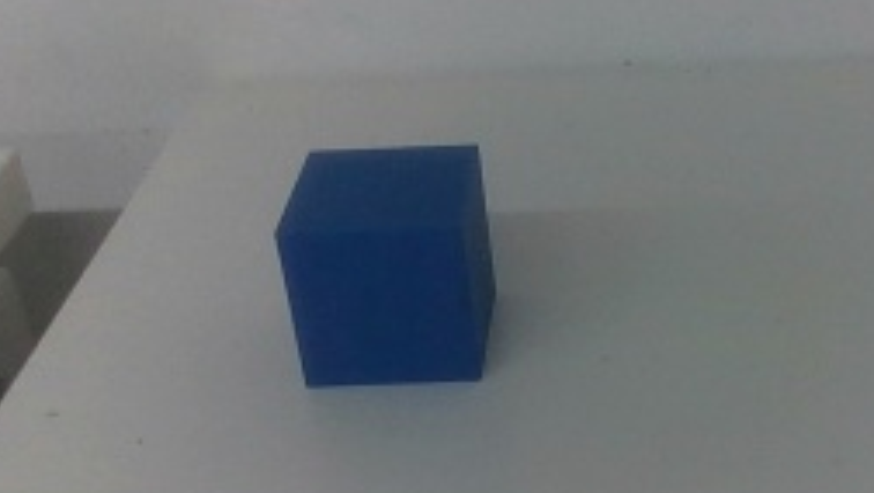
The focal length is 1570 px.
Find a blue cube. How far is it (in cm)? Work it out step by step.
Position in the image: (386, 265)
Edge pixels: (380, 151), (390, 384)
Span in pixels = sqrt((390 - 380)^2 + (384 - 151)^2) = 233 px
Real span: about 6.6 cm
Distance from the camera = focal length * real span / span in pixels = 1570 * 6.6 / 233 = 44.5 cm
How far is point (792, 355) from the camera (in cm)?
44.0
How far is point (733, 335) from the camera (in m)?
0.451
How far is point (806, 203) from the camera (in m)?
0.518
